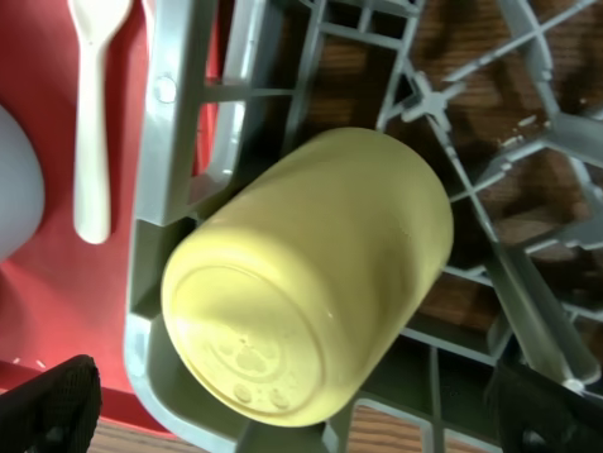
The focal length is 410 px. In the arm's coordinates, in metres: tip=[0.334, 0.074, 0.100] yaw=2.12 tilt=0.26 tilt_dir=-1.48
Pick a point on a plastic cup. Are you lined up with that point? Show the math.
Plastic cup: pixel (305, 273)
Where the gripper would land: (296, 369)
Gap right in the image ~ 0.001 m
Gap up in the image ~ 0.024 m
Image right, in the arm's axes = (cos(yaw), sin(yaw)) = (cos(2.12), sin(2.12)) = (-0.522, 0.853)
Image up, in the arm's axes = (-sin(yaw), cos(yaw)) = (-0.853, -0.522)
Move = gap right * image right + gap up * image up = 0.001 * (-0.522, 0.853) + 0.024 * (-0.853, -0.522) = (-0.021, -0.012) m
Goal = tip + move = (0.334, 0.074) + (-0.021, -0.012) = (0.313, 0.062) m
Distance to move = sqrt((-0.021)**2 + (-0.012)**2) = 0.024 m
Lined up (within 0.02 m)? 0.024 >= 0.02, so no
